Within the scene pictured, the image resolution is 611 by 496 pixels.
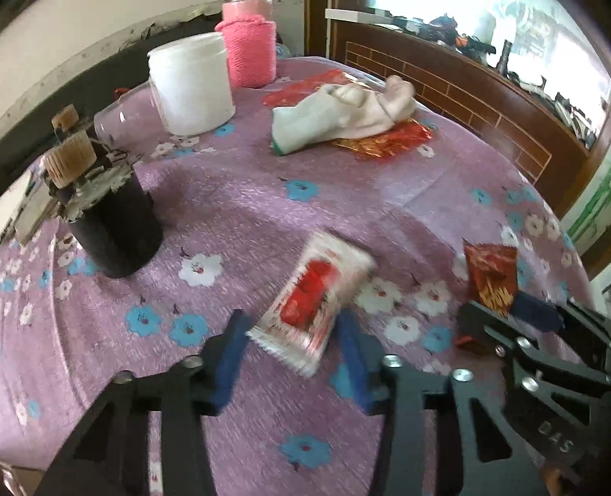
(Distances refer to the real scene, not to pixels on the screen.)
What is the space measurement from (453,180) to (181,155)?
10.15 inches

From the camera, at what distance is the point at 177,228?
0.488ft

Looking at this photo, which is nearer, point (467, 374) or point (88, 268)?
point (467, 374)

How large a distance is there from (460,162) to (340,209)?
0.553ft

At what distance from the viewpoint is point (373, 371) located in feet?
0.25

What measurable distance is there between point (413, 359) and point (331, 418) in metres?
0.05

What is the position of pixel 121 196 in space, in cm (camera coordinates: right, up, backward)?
(-10.2, 2.9, -10.5)

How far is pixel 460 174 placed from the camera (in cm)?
19.9

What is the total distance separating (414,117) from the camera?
218 millimetres

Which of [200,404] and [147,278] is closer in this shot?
[200,404]

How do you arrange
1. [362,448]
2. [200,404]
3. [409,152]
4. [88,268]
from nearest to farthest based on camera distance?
[200,404] < [362,448] < [88,268] < [409,152]

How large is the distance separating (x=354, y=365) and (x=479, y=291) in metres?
0.09

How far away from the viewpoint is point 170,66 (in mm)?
151

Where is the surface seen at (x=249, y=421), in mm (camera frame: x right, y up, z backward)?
(-26, -84, -94)

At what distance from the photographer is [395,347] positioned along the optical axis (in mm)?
117

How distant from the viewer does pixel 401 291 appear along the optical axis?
0.14m

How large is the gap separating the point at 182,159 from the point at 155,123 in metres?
0.12

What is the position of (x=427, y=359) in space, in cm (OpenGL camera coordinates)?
(6.8, -6.1, -11.3)

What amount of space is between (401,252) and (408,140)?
0.13 m

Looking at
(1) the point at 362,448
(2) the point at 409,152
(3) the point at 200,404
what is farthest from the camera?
(2) the point at 409,152

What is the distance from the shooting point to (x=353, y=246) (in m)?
0.14

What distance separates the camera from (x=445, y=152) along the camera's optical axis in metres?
0.21

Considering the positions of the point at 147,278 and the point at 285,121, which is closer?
the point at 147,278
